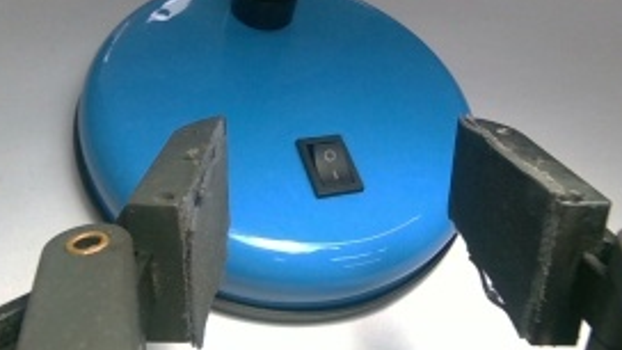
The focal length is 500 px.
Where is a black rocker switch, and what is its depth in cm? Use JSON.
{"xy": [328, 165], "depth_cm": 14.8}
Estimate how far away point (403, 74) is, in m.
0.182
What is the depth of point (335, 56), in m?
0.182
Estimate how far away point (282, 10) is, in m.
0.181
